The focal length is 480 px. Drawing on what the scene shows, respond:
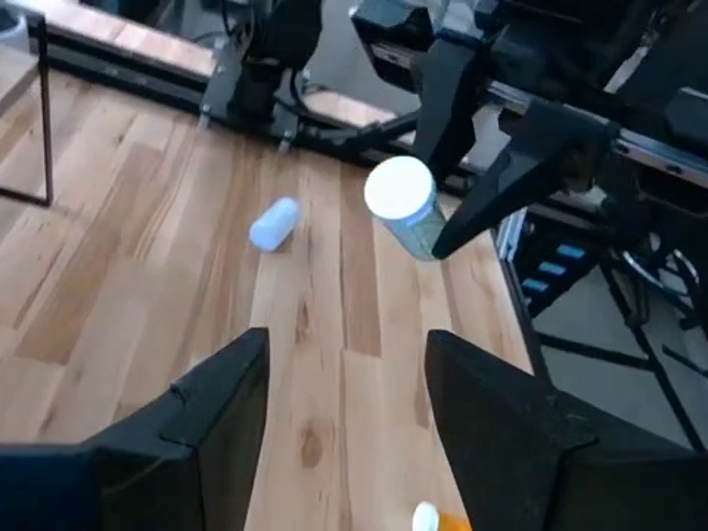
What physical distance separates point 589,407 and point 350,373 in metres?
0.376

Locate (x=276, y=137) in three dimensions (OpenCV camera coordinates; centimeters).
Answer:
(-10.2, -16.6, 61.8)

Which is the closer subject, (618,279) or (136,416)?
(136,416)

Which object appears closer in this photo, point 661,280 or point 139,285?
point 139,285

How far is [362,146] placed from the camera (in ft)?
2.136

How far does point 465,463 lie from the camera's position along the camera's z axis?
89 millimetres

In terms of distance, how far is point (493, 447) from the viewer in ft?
0.261

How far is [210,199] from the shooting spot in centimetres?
51.5

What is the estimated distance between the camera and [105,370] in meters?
0.348

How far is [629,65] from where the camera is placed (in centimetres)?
22.9

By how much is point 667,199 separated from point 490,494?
192 millimetres

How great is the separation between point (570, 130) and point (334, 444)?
0.939 ft

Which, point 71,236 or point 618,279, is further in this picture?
point 618,279

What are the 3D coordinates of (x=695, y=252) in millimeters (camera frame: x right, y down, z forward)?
(1629, -59, 2424)

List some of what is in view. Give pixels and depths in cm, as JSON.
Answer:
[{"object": "pale bottle", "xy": [273, 223], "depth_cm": 49.2}]

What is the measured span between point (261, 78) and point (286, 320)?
0.318 meters

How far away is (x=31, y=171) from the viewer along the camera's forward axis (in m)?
0.442

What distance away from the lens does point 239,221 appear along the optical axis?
20.11 inches
